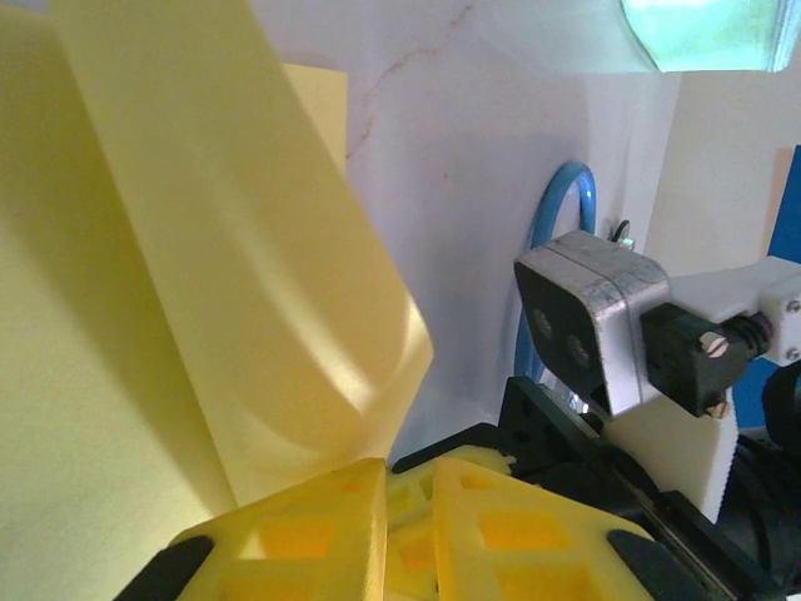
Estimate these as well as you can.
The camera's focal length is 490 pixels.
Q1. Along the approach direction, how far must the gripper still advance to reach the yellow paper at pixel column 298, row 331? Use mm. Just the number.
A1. 10

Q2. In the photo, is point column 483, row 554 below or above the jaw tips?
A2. below

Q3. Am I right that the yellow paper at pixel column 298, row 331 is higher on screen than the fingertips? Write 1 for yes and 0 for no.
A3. 1

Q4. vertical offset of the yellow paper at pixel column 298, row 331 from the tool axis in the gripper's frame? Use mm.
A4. 27 up

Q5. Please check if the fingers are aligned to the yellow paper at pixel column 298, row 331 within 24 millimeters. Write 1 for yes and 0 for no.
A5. 0

